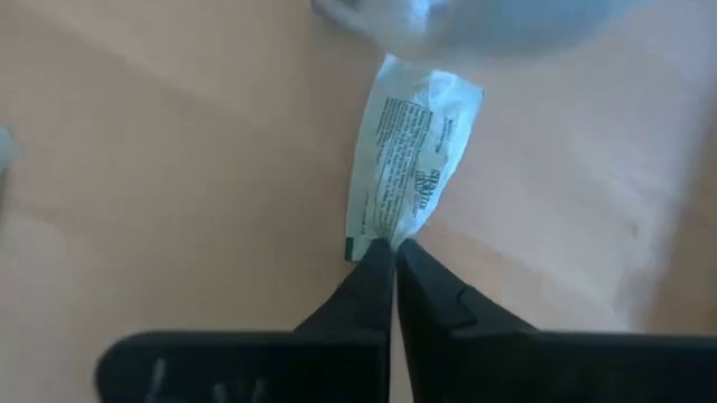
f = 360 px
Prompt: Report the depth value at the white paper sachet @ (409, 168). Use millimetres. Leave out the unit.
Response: 105

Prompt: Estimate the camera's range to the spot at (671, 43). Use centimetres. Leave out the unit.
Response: 13.2

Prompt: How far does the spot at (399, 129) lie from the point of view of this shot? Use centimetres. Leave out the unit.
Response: 10.6

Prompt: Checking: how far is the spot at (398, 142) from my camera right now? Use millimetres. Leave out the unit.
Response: 105

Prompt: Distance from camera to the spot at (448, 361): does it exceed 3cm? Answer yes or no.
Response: Yes.

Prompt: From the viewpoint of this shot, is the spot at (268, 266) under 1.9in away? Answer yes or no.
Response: No.

